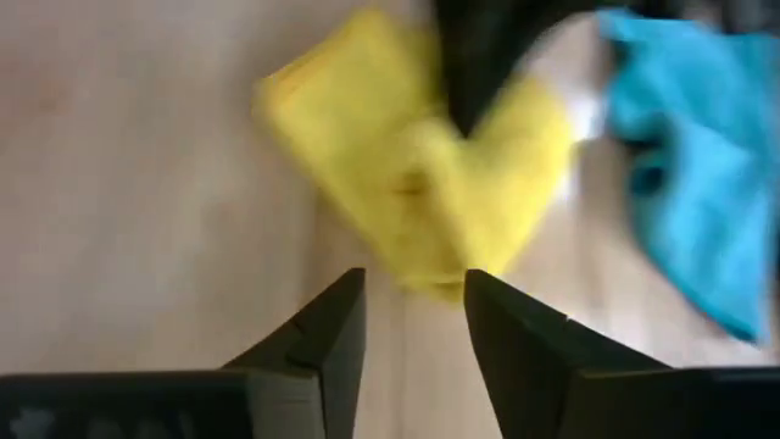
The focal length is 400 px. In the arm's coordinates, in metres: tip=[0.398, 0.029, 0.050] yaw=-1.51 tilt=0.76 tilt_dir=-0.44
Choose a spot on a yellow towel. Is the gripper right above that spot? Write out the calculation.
Yellow towel: pixel (443, 195)
Where the gripper would land: (351, 301)
Error right in the image ≈ 0.029 m
Error up in the image ≈ 0.042 m
Image right, in the arm's axes = (cos(yaw), sin(yaw)) = (cos(-1.51), sin(-1.51)) = (0.061, -0.998)
Image up, in the arm's axes = (-sin(yaw), cos(yaw)) = (0.998, 0.061)
Move = error right × image right + error up × image up = 0.029 × (0.061, -0.998) + 0.042 × (0.998, 0.061) = (0.044, -0.026) m
New position = tip + move = (0.398, 0.029) + (0.044, -0.026) = (0.442, 0.003) m
Length of the move = √(0.044² + (-0.026)²) = 0.051 m
Lined up (within 0.02 m)? 0.051 ≥ 0.02, so no
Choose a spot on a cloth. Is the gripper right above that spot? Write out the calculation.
Cloth: pixel (691, 90)
Where the gripper would land: (351, 301)
Error right in the image ≈ 0.282 m
Error up in the image ≈ 0.178 m
Image right, in the arm's axes = (cos(yaw), sin(yaw)) = (cos(-1.51), sin(-1.51)) = (0.061, -0.998)
Image up, in the arm's axes = (-sin(yaw), cos(yaw)) = (0.998, 0.061)
Move = error right × image right + error up × image up = 0.282 × (0.061, -0.998) + 0.178 × (0.998, 0.061) = (0.195, -0.271) m
New position = tip + move = (0.398, 0.029) + (0.195, -0.271) = (0.593, -0.242) m
Length of the move = √(0.195² + (-0.271)²) = 0.334 m
Lined up (within 0.02 m)? 0.334 ≥ 0.02, so no
